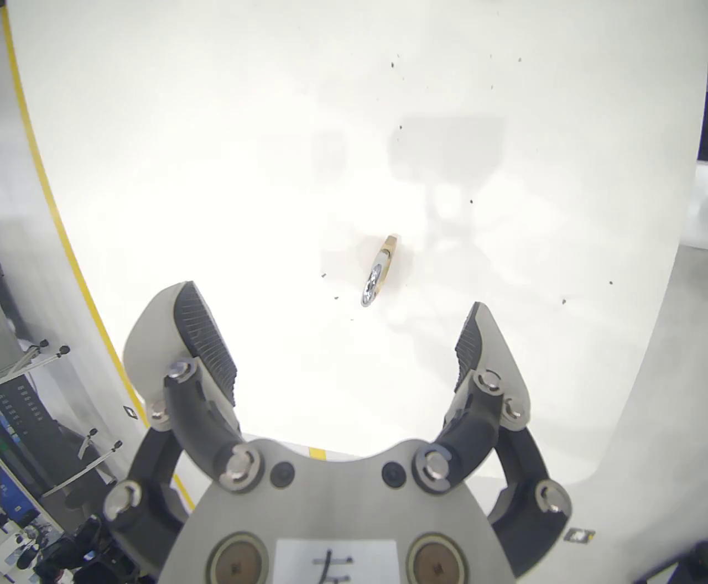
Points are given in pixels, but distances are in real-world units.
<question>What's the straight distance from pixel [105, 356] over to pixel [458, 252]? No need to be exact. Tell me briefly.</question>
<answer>I get 2482 millimetres.</answer>
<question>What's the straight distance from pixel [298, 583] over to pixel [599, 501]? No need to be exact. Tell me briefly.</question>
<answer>I get 1669 millimetres.</answer>
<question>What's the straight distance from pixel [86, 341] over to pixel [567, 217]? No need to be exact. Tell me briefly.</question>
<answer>I get 2643 millimetres.</answer>
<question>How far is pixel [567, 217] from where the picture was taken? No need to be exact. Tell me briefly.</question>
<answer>I'd say 172 millimetres.</answer>
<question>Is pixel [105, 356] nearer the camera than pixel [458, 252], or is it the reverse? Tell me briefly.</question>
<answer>It looks like pixel [458, 252] is nearer.</answer>
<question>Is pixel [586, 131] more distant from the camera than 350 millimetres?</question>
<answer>Nope</answer>
